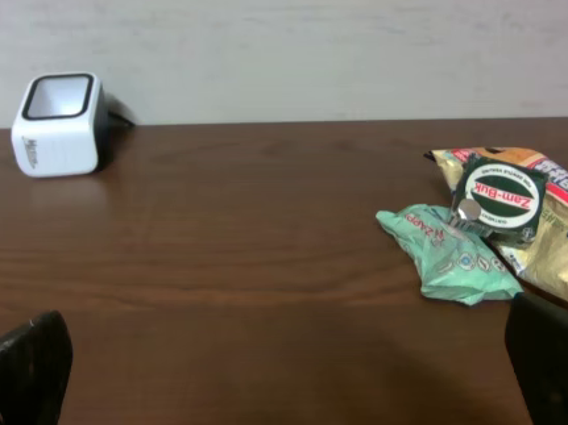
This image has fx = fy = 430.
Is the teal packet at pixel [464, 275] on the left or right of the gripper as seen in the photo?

right

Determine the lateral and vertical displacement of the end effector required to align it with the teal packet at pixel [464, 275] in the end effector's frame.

133 mm to the right, then 115 mm down

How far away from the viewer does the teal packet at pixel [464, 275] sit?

approx. 307 mm

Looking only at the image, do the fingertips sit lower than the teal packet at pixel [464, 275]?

yes

